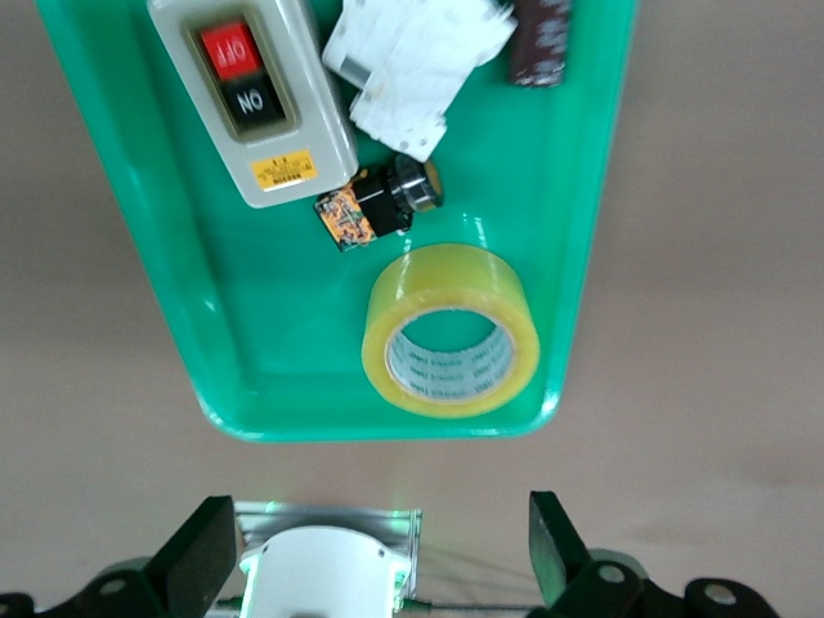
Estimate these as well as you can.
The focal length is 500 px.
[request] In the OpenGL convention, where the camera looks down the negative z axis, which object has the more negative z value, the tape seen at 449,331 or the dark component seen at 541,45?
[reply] The tape
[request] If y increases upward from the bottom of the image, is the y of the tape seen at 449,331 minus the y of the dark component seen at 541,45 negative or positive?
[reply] Negative
